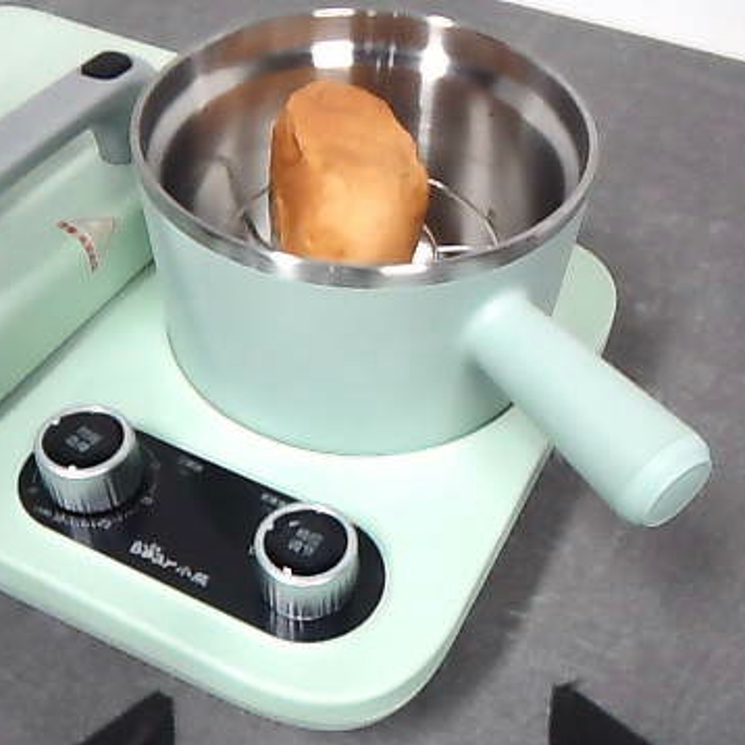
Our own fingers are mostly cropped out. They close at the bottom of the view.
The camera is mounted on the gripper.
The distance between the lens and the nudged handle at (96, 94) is 35.2 cm.
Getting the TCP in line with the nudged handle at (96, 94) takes 9.9 cm to the left and 8.5 cm up.
